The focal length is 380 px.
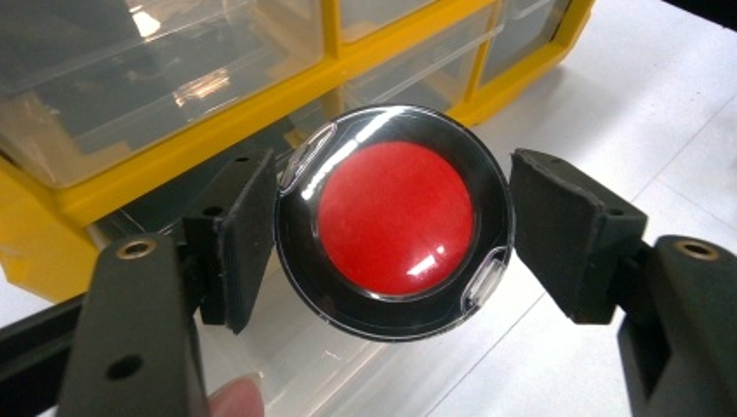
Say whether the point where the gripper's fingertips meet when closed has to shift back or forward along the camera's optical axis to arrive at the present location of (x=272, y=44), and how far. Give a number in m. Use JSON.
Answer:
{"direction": "forward", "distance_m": 0.038}

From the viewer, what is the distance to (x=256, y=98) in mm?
153

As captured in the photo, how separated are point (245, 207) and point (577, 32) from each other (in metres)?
0.354

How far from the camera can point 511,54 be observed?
11.94 inches

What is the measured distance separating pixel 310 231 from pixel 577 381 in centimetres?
19.8

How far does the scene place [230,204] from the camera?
78 mm

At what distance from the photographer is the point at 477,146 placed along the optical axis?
0.094 metres

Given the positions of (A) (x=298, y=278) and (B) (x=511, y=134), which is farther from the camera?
(B) (x=511, y=134)

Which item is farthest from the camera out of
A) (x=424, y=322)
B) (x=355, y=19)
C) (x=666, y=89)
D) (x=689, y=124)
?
(x=666, y=89)

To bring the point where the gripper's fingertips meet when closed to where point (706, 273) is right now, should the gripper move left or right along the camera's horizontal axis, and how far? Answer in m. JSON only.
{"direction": "right", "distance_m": 0.053}

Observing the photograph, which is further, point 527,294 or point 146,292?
point 527,294

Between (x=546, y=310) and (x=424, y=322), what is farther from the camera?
(x=546, y=310)

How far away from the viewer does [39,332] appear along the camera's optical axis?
0.063m

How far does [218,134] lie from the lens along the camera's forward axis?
5.75 inches

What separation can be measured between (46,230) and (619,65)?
0.447 meters

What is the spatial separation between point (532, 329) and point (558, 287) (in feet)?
0.506

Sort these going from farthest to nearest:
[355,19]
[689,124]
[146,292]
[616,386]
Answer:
[689,124] → [616,386] → [355,19] → [146,292]

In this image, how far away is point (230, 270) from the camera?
0.253 ft

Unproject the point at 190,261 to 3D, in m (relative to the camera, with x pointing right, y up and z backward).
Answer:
(-0.036, -0.010, -0.075)

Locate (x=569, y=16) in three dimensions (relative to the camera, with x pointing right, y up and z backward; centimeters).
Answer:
(17.0, 16.3, -31.7)

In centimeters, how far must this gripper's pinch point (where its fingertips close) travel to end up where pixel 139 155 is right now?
9.3

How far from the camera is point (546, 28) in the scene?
31.9cm

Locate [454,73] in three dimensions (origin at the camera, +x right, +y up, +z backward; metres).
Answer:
(0.058, 0.091, -0.255)

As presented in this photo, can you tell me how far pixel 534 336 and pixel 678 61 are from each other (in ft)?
1.098

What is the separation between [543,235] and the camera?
0.095 metres

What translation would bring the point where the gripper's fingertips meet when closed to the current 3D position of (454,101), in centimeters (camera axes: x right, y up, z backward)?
(5.9, 7.5, -17.3)
